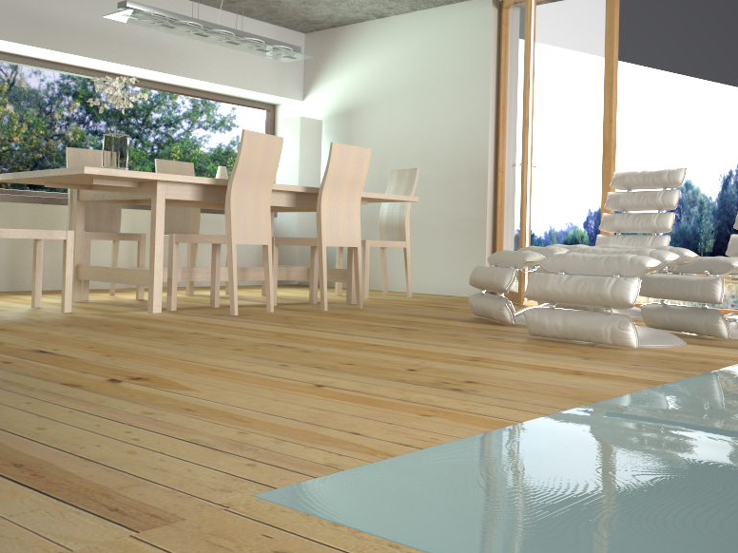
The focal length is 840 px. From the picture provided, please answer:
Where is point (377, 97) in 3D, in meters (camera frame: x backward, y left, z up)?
(-7.53, -0.07, 1.62)

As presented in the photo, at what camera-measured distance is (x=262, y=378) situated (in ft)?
8.34

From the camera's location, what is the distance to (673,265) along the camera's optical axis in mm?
3815

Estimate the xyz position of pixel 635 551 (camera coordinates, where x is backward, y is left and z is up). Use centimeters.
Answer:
(-116, -36, -37)

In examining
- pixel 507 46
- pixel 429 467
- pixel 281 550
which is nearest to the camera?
pixel 281 550

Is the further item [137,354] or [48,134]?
[48,134]

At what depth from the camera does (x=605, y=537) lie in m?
1.21

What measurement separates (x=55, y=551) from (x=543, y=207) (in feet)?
79.1

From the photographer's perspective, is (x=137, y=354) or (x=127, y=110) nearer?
(x=137, y=354)

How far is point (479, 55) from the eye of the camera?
6.78 metres

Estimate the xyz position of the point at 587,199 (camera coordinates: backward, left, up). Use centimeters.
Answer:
(-2549, -668, 237)

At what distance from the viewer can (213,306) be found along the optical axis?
5.15 metres

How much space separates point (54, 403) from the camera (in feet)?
6.90

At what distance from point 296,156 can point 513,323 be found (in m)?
3.79

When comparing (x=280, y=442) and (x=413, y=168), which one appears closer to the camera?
(x=280, y=442)

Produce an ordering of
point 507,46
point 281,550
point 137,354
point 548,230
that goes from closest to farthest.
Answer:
point 281,550
point 137,354
point 507,46
point 548,230

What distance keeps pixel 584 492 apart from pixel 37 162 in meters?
6.17

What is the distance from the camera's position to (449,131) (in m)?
6.99

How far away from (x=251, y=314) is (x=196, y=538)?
360 centimetres

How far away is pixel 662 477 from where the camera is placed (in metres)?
1.53

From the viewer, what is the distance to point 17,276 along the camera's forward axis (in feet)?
20.3

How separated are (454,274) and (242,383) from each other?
4.67 meters

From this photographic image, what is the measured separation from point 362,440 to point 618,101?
5.01 m
